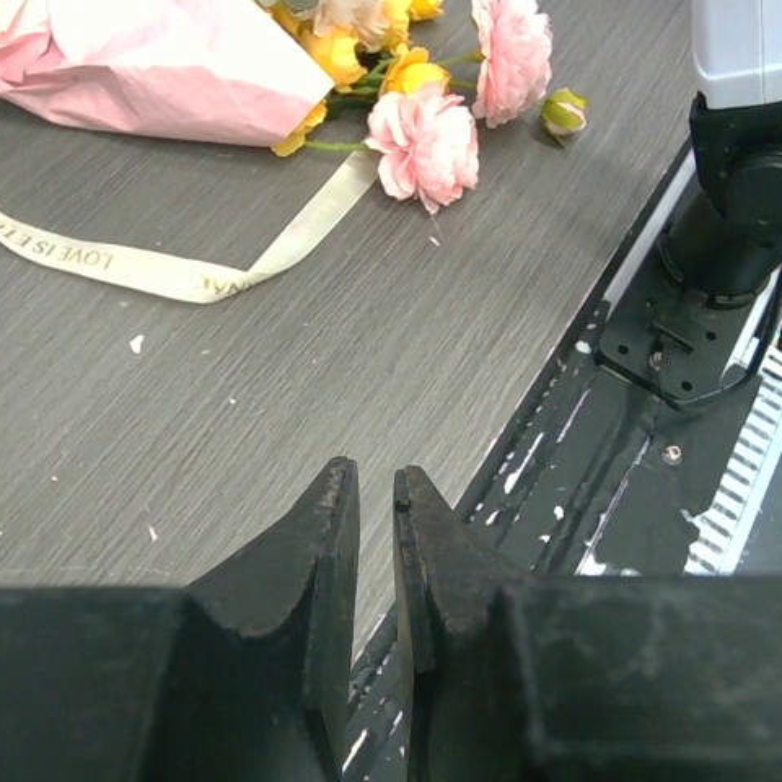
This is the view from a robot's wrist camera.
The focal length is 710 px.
viewer distance to the cream ribbon at (194,281):
39 centimeters
side shift to align with the cream ribbon at (194,281):
10 centimeters left
